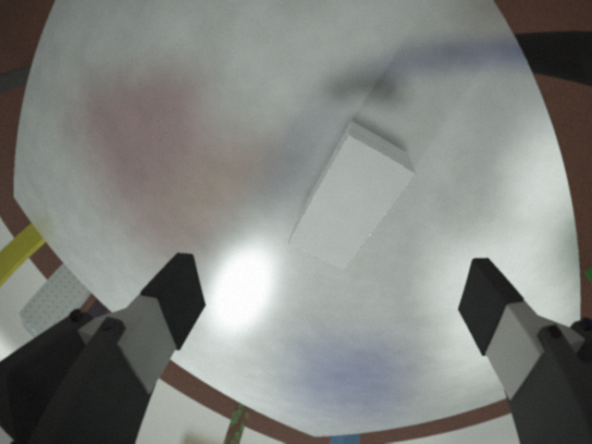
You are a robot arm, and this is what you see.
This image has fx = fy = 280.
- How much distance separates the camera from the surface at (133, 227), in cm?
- 46.1 cm
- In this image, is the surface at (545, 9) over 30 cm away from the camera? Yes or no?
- Yes
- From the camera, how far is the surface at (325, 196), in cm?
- 27.7 cm
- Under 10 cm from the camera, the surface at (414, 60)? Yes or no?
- No
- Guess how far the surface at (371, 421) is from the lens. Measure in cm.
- 75.8 cm
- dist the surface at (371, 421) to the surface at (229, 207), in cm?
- 85.6 cm
